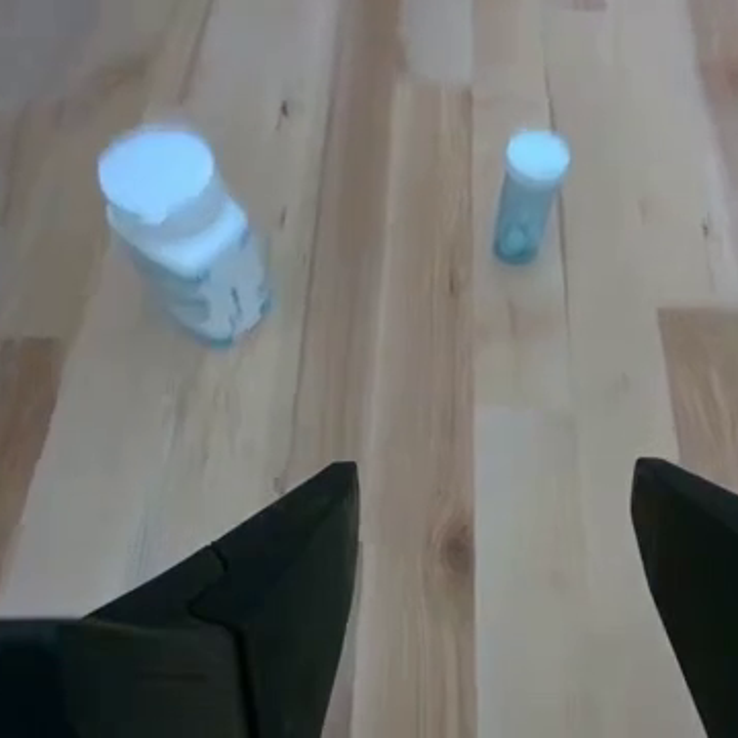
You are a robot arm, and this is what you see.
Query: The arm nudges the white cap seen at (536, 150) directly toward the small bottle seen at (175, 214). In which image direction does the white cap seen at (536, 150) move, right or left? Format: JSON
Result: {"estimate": "left"}
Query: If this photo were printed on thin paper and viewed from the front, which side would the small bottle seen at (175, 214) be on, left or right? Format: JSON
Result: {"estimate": "left"}
